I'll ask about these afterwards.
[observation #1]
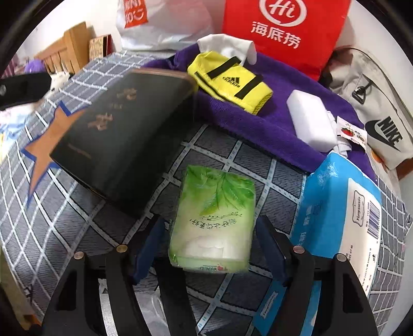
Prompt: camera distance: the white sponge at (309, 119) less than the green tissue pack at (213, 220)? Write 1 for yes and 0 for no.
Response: 0

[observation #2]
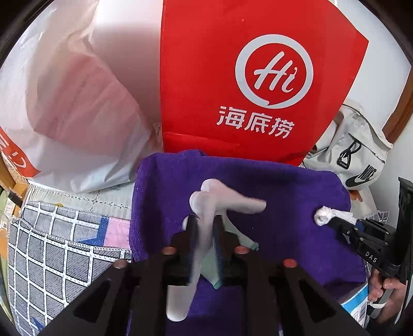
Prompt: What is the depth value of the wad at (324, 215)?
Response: About 18.5cm

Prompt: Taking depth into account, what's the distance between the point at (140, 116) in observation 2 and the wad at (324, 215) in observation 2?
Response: About 29.3cm

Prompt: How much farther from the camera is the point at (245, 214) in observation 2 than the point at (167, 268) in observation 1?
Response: 9.1cm

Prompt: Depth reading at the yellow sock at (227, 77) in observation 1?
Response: About 18.0cm

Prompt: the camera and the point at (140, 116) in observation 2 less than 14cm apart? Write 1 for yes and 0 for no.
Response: 0

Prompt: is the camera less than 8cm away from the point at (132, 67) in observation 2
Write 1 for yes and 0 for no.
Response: 0

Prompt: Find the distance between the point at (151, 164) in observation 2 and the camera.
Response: About 17.8cm

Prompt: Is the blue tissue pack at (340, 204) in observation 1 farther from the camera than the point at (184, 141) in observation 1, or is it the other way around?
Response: The point at (184, 141) in observation 1

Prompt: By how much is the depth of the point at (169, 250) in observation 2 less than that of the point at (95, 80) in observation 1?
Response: 13.3cm

